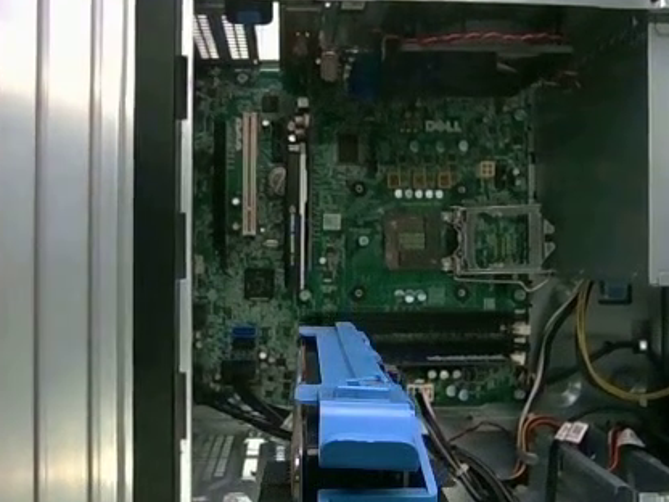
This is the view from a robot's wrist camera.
Input: How far does the camera sit from point (365,382)? Roughly is fine. Spell it out.
Output: fifteen centimetres
Input: What depth does the camera see point (428,60) at? Roughly is fine. Spell it out.
Output: thirty-four centimetres
Input: How much distance separates the camera from point (73,53)? Roughly is fine. Spell it out.
Output: forty-six centimetres
Input: If I'm looking through this camera, how far away is point (201,144)? Roughly is fine. Spell it out.
Output: forty-five centimetres
